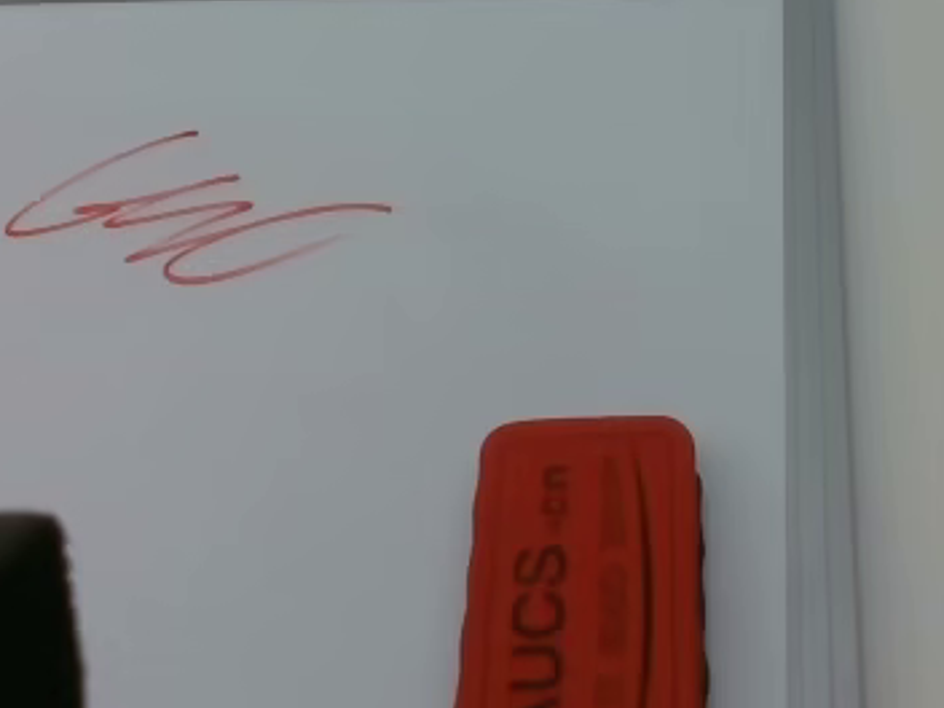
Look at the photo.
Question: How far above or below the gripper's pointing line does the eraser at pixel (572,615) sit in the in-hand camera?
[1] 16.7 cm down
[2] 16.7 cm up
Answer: 1

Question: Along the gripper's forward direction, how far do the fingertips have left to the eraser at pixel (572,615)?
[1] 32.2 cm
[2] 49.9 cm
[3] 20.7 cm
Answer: 3

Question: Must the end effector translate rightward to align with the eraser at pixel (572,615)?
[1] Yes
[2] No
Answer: 2

